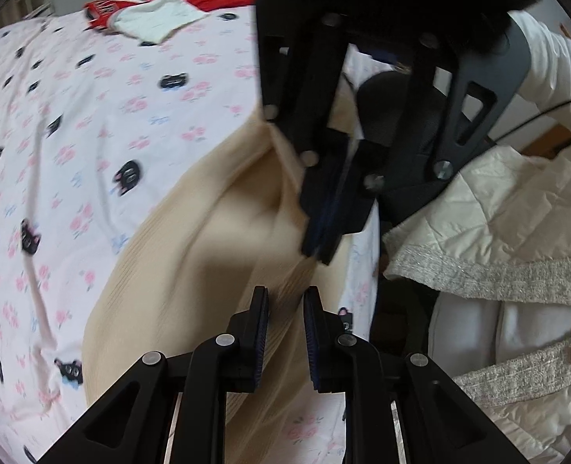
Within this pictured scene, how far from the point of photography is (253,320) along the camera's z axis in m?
0.088

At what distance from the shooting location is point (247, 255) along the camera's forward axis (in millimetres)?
157

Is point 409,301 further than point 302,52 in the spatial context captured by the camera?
Yes

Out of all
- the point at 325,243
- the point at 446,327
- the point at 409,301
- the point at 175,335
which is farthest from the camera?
the point at 409,301

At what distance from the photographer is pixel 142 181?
0.519ft

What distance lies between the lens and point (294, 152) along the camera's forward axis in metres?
0.098

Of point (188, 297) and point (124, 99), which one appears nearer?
point (188, 297)

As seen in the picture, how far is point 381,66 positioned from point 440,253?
33.5 centimetres

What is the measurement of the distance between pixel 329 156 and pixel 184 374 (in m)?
0.095

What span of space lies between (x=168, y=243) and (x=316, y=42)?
5.49 inches

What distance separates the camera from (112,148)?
0.547ft

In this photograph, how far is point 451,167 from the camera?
6.9cm

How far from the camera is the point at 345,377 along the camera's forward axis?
0.064 meters

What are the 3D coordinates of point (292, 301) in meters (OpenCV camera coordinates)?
(0.004, 0.037, 0.126)

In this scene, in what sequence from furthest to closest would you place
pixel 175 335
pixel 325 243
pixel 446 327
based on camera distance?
pixel 446 327, pixel 175 335, pixel 325 243

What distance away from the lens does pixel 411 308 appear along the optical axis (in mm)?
383

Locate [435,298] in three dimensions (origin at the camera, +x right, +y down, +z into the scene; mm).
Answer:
(235, 103, 315)

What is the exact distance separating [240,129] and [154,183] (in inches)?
3.23

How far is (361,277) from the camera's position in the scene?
0.231 m

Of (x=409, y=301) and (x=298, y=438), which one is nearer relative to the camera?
(x=298, y=438)

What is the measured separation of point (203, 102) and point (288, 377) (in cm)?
23.8

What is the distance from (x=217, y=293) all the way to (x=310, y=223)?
0.259 ft

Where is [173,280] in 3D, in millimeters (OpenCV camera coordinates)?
(-71, 31, 138)
